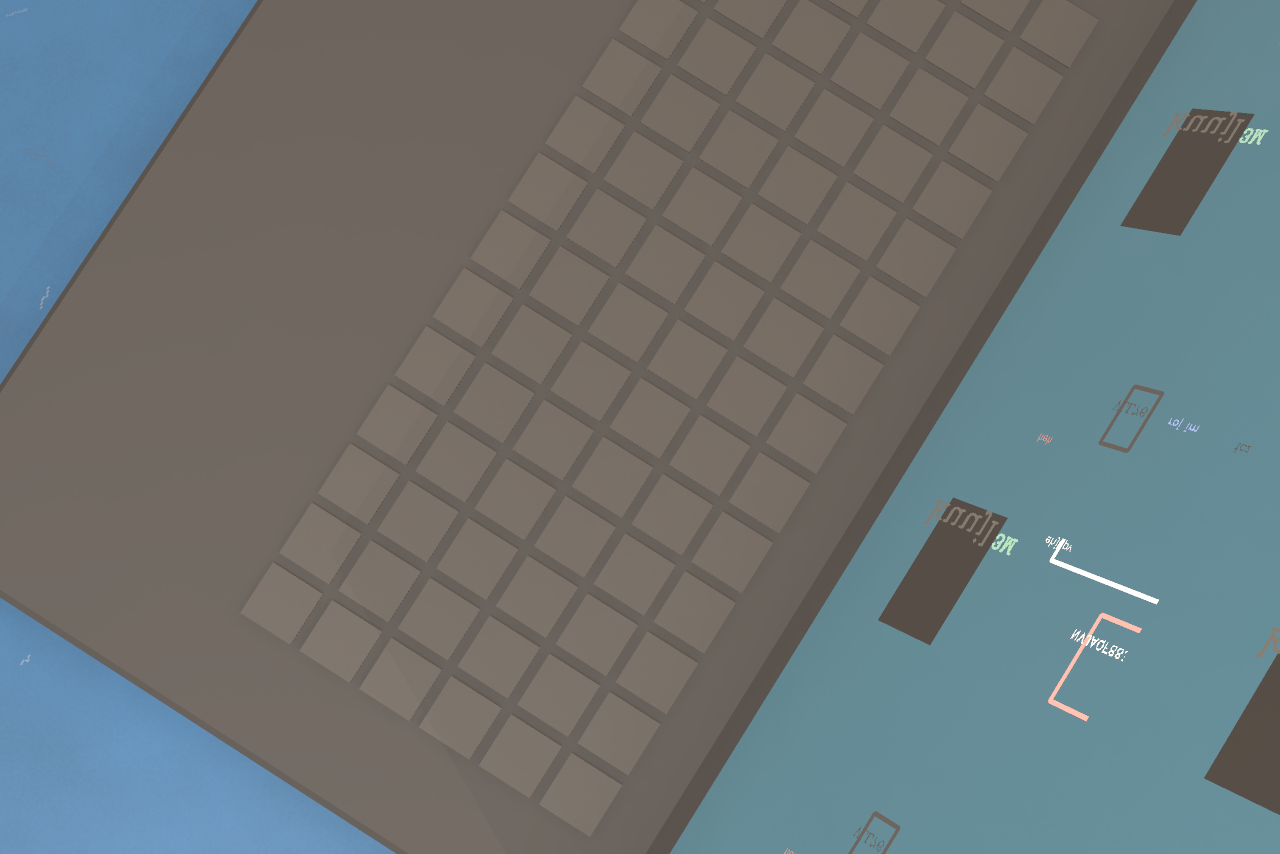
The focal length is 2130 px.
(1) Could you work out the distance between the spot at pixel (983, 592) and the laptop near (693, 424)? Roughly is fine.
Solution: Roughly 100mm
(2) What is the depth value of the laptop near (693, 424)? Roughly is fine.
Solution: Roughly 577mm
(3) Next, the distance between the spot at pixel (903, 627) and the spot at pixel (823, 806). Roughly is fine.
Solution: Roughly 49mm
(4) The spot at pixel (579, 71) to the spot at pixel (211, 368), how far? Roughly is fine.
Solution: Roughly 130mm
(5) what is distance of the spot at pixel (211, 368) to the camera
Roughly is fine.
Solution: Roughly 579mm
